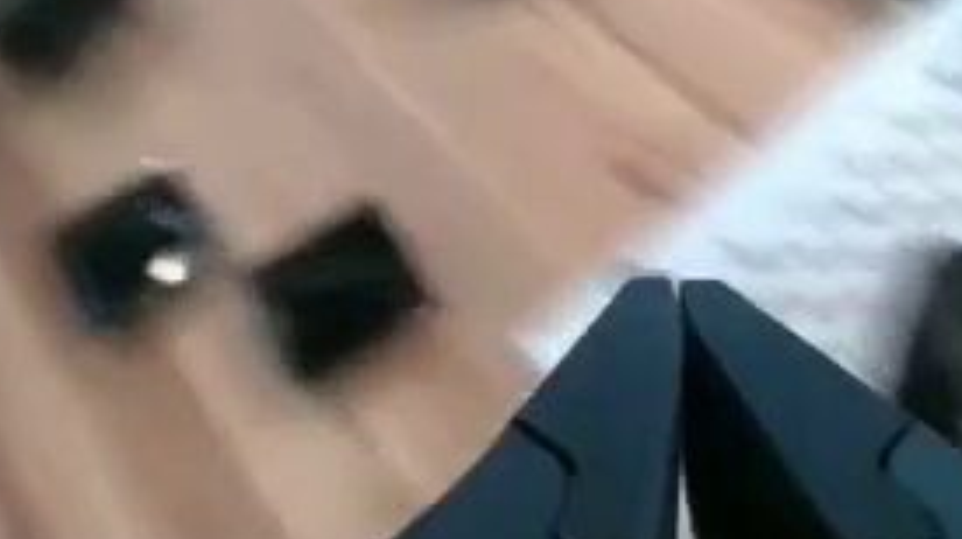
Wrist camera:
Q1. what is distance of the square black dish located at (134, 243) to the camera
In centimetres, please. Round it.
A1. 47 centimetres

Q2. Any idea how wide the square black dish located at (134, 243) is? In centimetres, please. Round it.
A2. 6 centimetres

